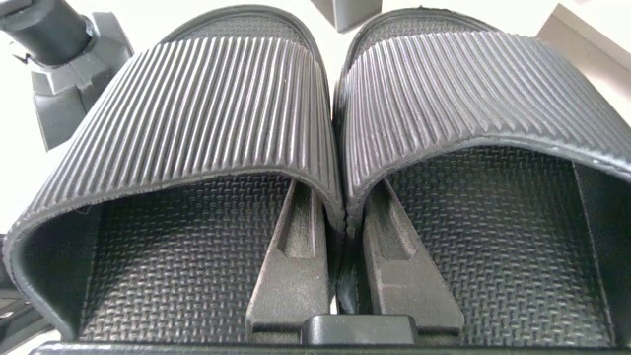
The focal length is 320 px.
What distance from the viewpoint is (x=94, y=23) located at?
367 millimetres

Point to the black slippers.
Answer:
(335, 117)

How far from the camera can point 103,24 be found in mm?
371

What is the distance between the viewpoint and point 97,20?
370mm
